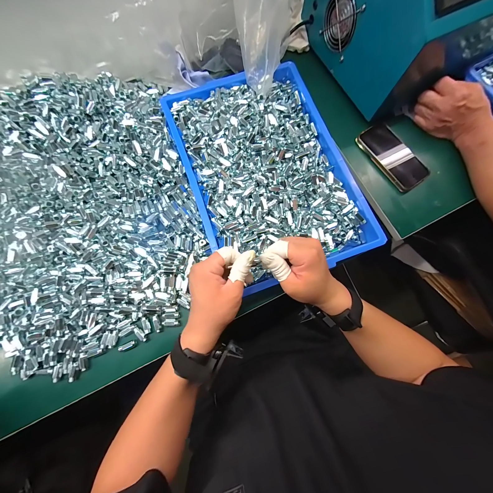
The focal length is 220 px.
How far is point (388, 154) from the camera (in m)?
0.451
